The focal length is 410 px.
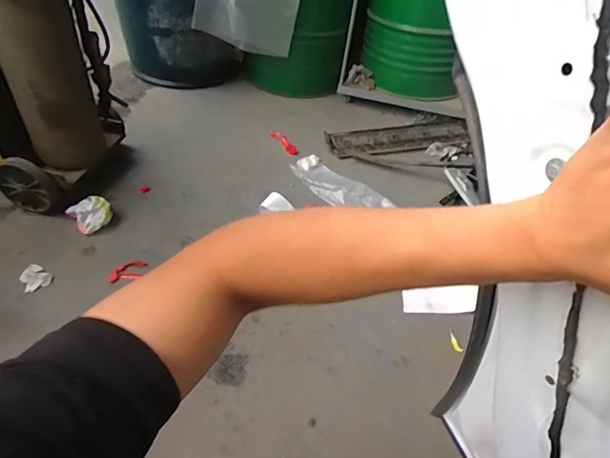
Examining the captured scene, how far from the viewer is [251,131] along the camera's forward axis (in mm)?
1826

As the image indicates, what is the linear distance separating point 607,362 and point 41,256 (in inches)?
53.53

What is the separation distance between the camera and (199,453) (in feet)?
2.94

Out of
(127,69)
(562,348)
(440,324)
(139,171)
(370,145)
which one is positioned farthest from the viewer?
(127,69)

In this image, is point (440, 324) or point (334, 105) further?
point (334, 105)

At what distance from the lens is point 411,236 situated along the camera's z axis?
10.69 inches

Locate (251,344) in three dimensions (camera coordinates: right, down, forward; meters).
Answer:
(-0.144, 0.306, 1.082)

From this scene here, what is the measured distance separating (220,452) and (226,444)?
0.068 feet

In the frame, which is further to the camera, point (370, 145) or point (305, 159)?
point (370, 145)

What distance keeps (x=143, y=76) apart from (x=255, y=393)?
1.68 m

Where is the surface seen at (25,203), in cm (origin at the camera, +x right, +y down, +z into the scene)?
(-89.4, -8.3, 130.1)

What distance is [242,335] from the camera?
109.9cm

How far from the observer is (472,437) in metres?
0.51

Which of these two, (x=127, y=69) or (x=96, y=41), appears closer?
(x=96, y=41)

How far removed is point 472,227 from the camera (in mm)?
253

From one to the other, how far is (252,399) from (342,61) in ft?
5.11

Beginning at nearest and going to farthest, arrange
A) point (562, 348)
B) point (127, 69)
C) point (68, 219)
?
point (562, 348) → point (68, 219) → point (127, 69)

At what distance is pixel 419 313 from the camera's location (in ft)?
3.88

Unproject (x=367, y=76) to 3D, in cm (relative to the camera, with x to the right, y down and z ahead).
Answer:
(31.2, -76.6, 204.3)

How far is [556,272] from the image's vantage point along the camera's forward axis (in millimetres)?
241

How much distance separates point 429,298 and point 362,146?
80.9 centimetres

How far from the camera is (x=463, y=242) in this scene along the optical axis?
254 millimetres

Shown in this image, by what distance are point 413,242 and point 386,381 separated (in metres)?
0.90
